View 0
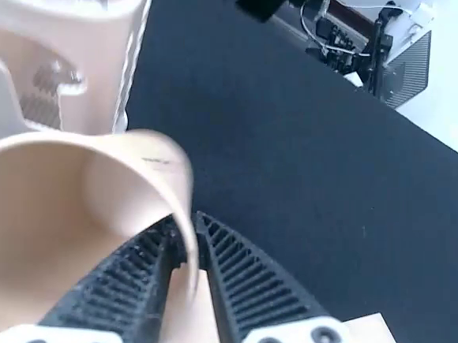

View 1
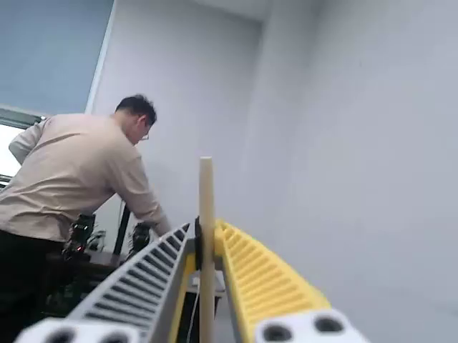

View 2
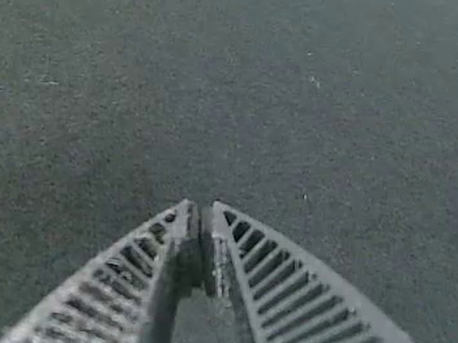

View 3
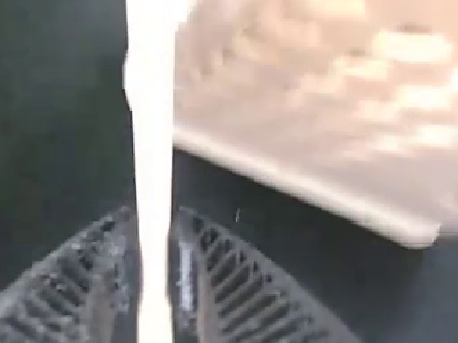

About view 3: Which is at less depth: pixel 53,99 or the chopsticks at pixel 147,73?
The nearer one is the chopsticks at pixel 147,73.
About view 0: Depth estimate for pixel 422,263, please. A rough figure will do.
Its depth is about 34 cm.
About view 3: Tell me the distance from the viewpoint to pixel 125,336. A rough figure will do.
About 22 cm from the camera.
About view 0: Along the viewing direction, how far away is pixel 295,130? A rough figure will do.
Maybe 34 cm.
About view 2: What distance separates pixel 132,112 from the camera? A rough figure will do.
I'd say 34 cm.
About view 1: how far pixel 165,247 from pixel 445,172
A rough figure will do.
roughly 87 cm
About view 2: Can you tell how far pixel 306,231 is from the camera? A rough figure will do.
About 29 cm from the camera.
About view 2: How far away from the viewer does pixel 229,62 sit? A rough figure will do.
Maybe 37 cm.
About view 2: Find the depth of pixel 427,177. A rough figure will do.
32 cm or so.
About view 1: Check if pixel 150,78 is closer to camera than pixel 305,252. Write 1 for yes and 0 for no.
0
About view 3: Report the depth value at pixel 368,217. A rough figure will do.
It's roughly 26 cm from the lens.
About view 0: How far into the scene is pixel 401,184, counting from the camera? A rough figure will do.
37 cm or so.
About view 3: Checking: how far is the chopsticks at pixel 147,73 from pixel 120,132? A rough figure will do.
12 cm or so.
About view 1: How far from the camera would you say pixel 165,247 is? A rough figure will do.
The camera is 11 cm from pixel 165,247.
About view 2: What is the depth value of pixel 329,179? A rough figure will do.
About 32 cm.
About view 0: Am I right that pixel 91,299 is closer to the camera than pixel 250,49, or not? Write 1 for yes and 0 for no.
1
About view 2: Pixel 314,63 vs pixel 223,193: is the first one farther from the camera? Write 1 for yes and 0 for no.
1
